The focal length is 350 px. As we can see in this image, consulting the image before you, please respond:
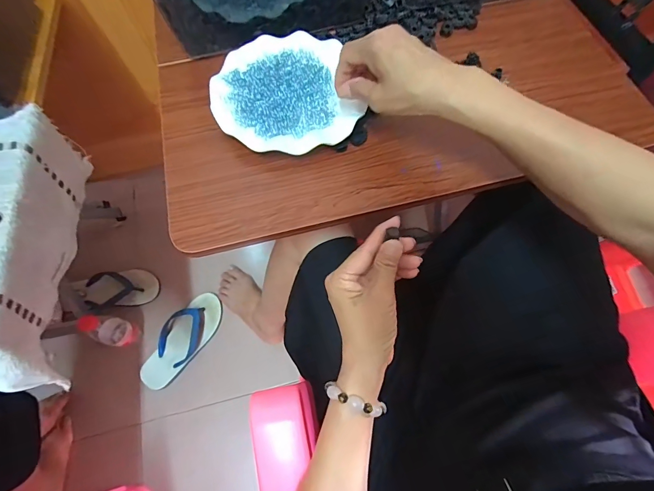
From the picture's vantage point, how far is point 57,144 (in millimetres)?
502

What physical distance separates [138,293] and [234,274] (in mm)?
229

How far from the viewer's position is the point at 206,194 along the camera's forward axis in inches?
15.09

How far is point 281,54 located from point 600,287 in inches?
19.31

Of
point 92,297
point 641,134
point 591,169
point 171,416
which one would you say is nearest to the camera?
point 591,169

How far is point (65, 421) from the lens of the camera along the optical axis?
72.9 cm

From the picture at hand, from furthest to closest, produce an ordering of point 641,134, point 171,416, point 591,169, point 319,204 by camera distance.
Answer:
point 171,416 > point 641,134 > point 319,204 > point 591,169

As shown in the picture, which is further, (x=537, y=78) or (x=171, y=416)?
(x=171, y=416)

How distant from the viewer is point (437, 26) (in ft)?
1.53

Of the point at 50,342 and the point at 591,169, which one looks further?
the point at 50,342

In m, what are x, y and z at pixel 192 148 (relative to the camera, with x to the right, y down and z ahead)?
(-0.156, -0.112, 0.401)

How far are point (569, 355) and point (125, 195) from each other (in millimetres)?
1012

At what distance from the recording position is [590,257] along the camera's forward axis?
429 millimetres

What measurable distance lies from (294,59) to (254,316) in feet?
1.78

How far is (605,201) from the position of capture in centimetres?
28.4

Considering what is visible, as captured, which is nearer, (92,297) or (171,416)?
(171,416)

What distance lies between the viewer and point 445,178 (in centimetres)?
37.7

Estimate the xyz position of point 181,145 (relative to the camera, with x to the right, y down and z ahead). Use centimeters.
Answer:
(-16.9, -11.6, 40.1)

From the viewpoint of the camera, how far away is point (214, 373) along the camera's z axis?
2.582 ft

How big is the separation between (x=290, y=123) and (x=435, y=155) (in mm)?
168

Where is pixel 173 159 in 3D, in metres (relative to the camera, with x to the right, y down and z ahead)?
(-0.175, -0.098, 0.393)

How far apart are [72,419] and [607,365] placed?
3.154ft

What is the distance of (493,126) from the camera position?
0.29m
